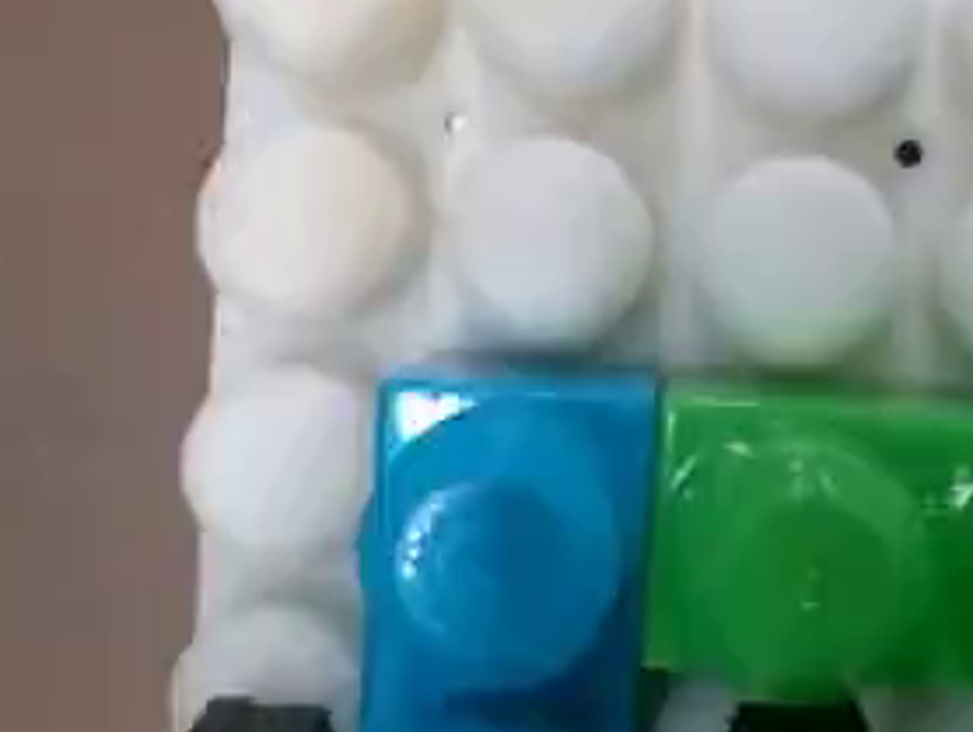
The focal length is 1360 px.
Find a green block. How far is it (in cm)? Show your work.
Location: (848, 544)
Edges: (940, 684), (967, 409)
Span in the image = √((967 - 940)² + (684 - 409)²) = 276 px
Real span ≈ 2.9 cm
Distance from the camera = focal length · real span / span in the image = 1360 · 2.9 / 276 = 14.3 cm
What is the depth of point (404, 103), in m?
0.176
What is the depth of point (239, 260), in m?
0.171
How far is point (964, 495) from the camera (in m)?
0.142
